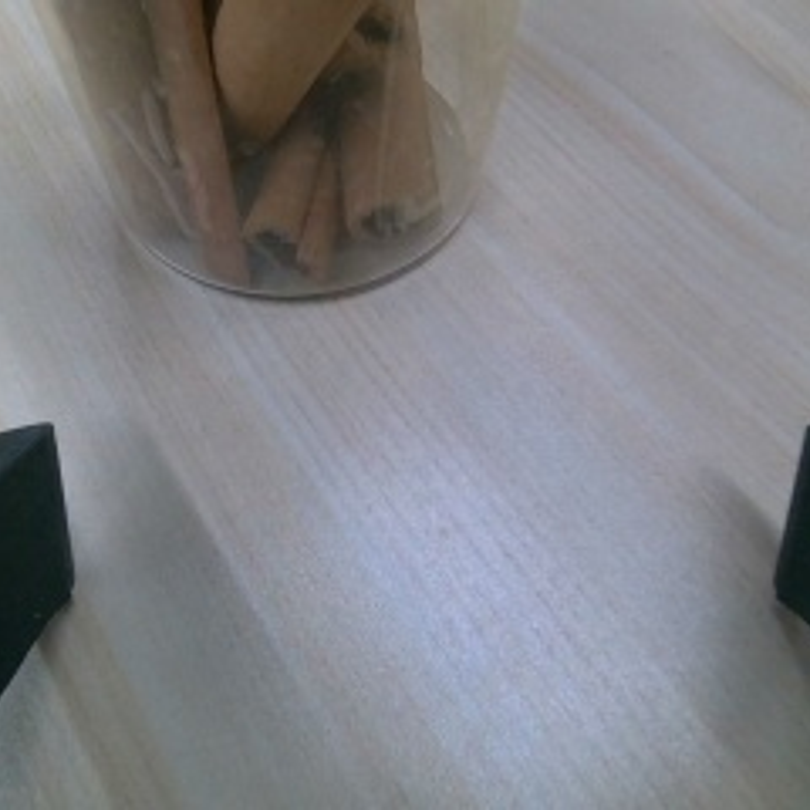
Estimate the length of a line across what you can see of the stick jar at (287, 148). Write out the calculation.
Physical size: about 5.8 cm
Edge pixels: (99, 148), (484, 148)
Apparent size = 484 - 99 = 385 px
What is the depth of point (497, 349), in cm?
11.2
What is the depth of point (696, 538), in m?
0.099
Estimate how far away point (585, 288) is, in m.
0.117
